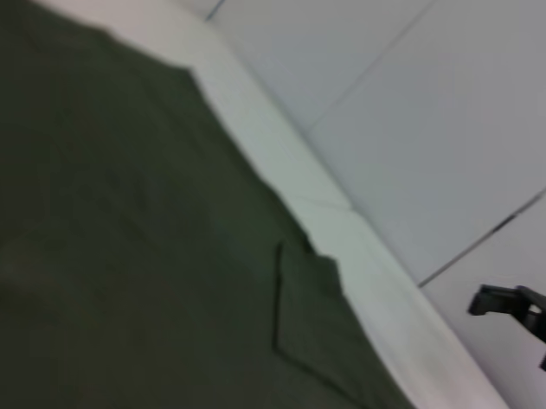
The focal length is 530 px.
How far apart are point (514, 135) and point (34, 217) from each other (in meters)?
0.758

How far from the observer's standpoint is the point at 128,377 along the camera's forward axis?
1.076ft

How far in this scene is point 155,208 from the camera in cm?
48.2

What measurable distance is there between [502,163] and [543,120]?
8.9cm

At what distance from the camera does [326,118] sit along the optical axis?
3.443ft

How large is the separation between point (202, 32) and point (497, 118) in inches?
22.96

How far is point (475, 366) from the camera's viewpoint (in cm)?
84.4

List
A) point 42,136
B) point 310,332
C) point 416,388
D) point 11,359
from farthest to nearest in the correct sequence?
point 416,388 → point 310,332 → point 42,136 → point 11,359

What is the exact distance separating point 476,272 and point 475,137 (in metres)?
0.227

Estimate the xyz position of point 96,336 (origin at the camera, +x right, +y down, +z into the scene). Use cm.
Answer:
(-11.1, 8.3, 33.1)

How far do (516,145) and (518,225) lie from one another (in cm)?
12.9

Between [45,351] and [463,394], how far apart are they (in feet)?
1.958

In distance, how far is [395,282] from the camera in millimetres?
848

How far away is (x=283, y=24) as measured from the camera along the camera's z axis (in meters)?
1.115

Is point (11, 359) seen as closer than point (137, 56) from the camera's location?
Yes

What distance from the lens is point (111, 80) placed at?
608 mm

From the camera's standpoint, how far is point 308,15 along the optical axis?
1.085 metres

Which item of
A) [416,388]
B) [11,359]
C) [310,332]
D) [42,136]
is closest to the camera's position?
[11,359]

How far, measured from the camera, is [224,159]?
2.248ft

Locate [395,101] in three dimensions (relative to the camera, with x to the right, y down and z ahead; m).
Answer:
(0.225, -0.189, 0.977)

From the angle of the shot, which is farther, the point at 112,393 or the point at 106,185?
the point at 106,185

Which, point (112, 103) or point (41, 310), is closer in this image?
point (41, 310)

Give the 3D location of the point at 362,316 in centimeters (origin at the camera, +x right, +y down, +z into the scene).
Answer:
(11.0, 13.8, 65.5)
